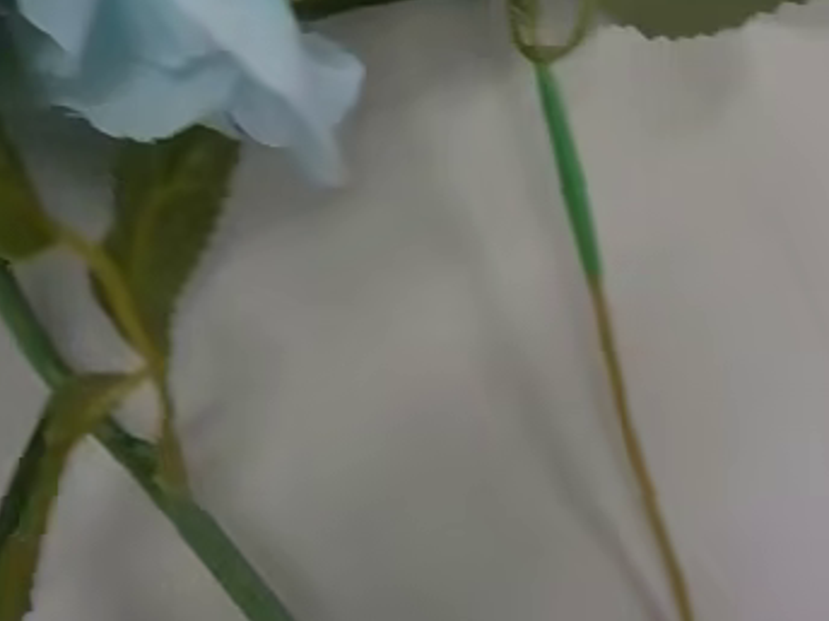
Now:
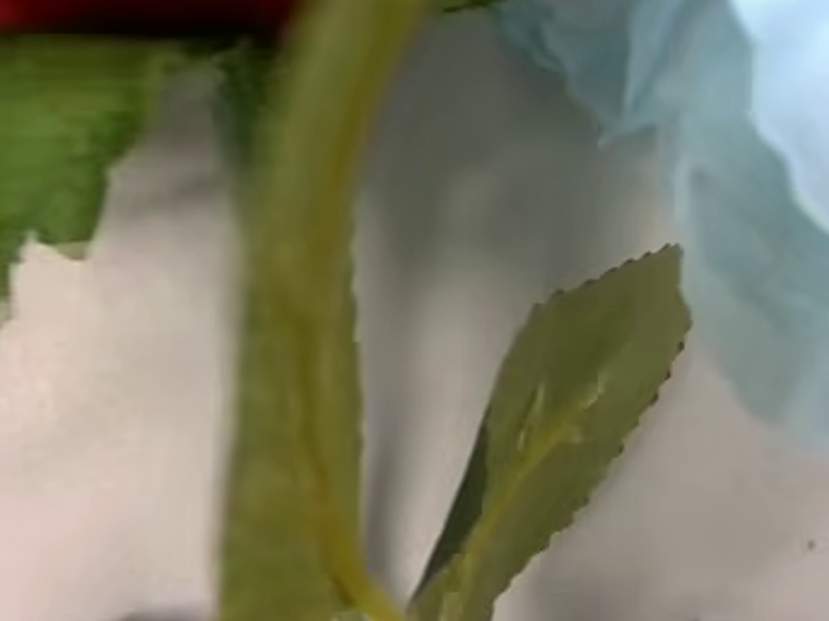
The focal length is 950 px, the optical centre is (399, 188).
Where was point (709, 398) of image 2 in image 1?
[265, 244]
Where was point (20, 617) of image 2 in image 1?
out of view
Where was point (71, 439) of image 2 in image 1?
out of view
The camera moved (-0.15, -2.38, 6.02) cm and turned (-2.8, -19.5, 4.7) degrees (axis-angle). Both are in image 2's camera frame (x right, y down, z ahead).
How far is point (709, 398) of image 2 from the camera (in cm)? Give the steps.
Same point in image 1: (265, 244)
Lens distortion: small
Without the rotation = (265, 244) rotated by (2.8, 19.5, -4.7) degrees = (595, 195)
Disparity in y = 195 - 398 = -203 px
Pixels from centre = 195 - 188 = 7 px
Depth = (focal length * move down - pixels from centre * move ahead) / disparity = (950 * (-2.38) - 7 * 6.02) / (-203) = (-2261 - 42.14) / (-203) = -2303.14 / (-203) = 11.3 cm
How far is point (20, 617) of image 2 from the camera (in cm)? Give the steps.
Same point in image 1: out of view, so can't triangulate
Depth ~ 10.6 cm
